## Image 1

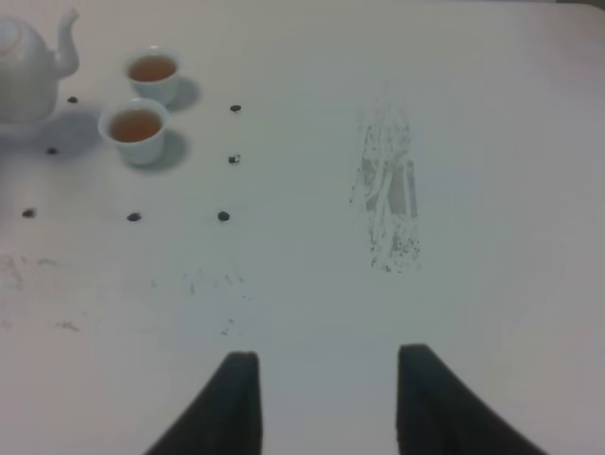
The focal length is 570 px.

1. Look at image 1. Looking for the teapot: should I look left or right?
Left
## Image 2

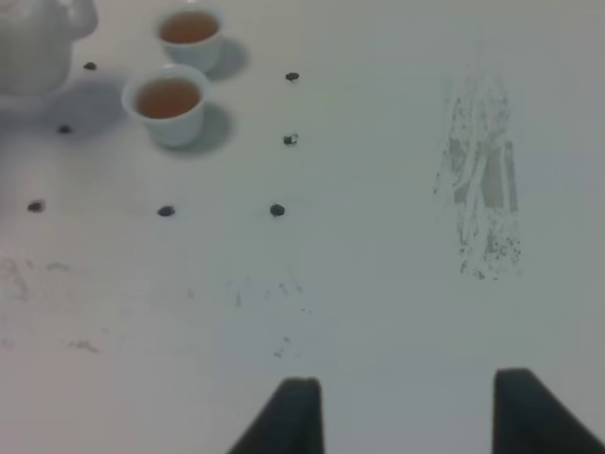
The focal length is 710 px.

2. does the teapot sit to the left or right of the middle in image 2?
Left
